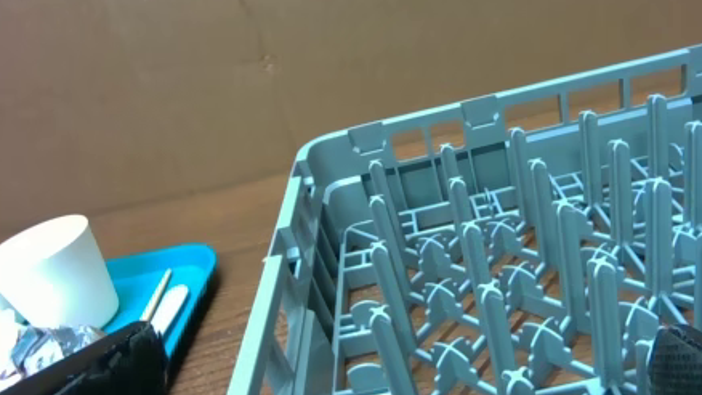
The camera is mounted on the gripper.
The cup near (56, 289) appears at a camera distance of 15.8 inches.
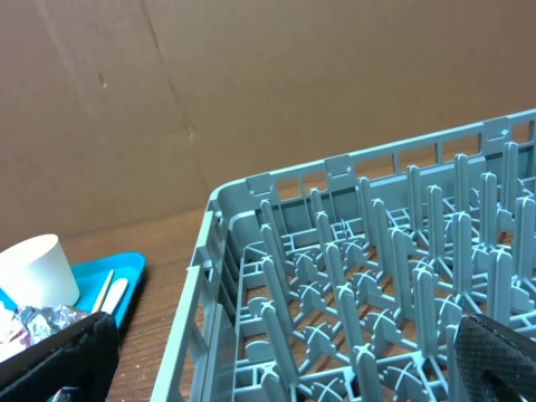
The cup appears at a camera distance of 15.3 inches.
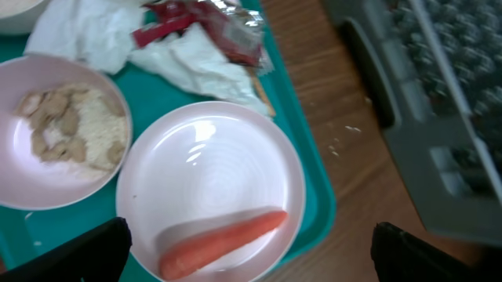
The teal tray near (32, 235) appears at a camera distance of 8.7 inches.
